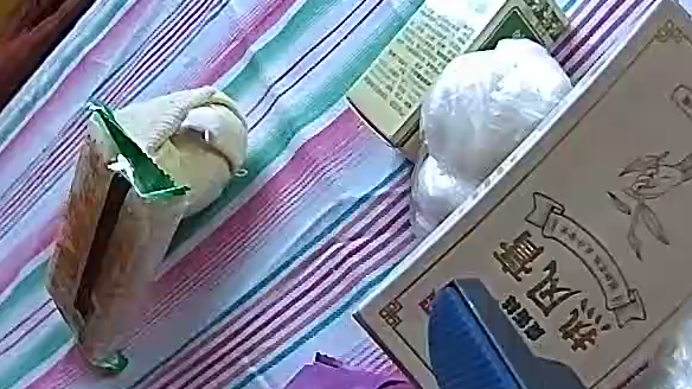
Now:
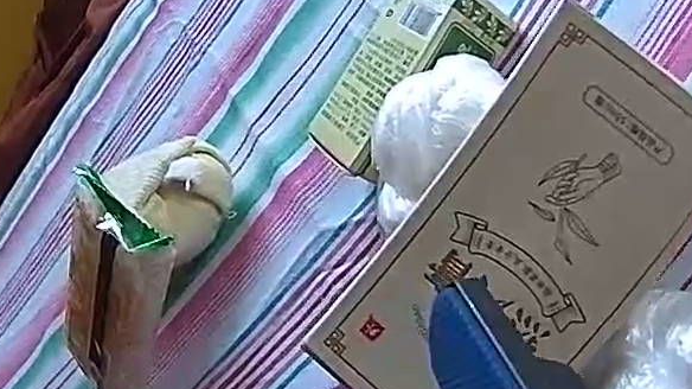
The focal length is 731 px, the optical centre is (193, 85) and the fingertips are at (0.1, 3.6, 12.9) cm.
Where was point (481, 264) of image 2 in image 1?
[553, 248]
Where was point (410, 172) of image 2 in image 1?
[460, 150]
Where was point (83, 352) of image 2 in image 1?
[67, 298]
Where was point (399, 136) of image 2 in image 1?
[456, 112]
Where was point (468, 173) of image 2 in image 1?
[552, 154]
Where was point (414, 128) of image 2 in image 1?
[472, 105]
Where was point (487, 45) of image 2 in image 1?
[539, 36]
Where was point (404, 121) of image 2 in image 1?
[463, 97]
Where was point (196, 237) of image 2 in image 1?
[204, 191]
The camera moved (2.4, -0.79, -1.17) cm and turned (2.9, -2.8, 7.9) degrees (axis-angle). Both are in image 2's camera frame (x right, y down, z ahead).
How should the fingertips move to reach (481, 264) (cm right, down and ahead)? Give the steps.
Same point in image 1: (553, 248)
Lens distortion: too large to triangulate
Depth by eye ≈ 13.8 cm
Right of the camera ≈ 5.9 cm
Down from the camera ≈ 3.6 cm
Offset = (right, down, depth) - fingertips = (5.9, 3.6, 13.8) - (0.1, 3.6, 12.9) = (5.8, 0.0, 0.9) cm
Is that point where the fingertips would close? no
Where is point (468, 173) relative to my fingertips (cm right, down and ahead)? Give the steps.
Same point in image 1: (552, 154)
Lens distortion: too large to triangulate
Depth by eye ≈ 14.1 cm
Right of the camera ≈ 5.6 cm
Down from the camera ≈ 1.8 cm
Offset = (right, down, depth) - fingertips = (5.6, 1.8, 14.1) - (0.1, 3.6, 12.9) = (5.5, -1.8, 1.2) cm
Is that point where the fingertips would close? no
